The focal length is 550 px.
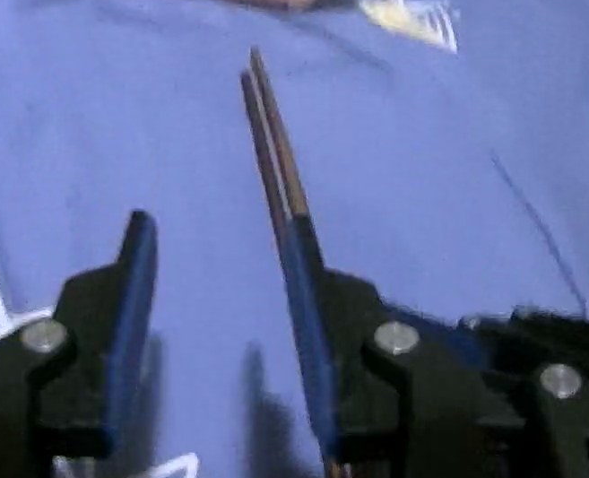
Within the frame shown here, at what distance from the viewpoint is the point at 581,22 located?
482 mm

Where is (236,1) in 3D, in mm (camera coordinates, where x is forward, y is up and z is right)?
(285, 131, -31)

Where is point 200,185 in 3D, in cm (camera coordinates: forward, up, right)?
(22.1, 2.2, -3.8)

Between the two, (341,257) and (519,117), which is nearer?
(341,257)

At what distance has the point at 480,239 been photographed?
0.274 metres

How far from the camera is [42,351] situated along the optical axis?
78 mm

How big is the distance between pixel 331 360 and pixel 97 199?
140 millimetres

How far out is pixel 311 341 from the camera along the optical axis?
9.8cm

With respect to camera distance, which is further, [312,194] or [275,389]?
[312,194]

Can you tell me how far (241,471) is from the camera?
179 mm

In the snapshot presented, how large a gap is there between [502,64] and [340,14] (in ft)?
0.440

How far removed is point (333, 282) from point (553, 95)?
35.2 centimetres

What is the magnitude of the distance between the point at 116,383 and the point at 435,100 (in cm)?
27.6

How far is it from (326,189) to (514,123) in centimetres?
16.2

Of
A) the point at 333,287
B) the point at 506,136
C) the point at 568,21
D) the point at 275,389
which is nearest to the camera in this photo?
the point at 333,287

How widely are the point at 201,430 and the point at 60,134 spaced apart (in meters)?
0.126

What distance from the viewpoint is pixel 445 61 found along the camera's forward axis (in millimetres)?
337

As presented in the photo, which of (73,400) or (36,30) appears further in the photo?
(36,30)

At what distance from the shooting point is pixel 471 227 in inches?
10.81

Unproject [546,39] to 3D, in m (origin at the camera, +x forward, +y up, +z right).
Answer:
(0.424, 0.159, 0.225)

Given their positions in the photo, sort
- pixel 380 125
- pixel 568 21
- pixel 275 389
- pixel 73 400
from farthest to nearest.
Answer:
pixel 568 21 > pixel 380 125 > pixel 275 389 > pixel 73 400

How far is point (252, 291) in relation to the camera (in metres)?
0.209

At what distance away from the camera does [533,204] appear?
30.1 cm
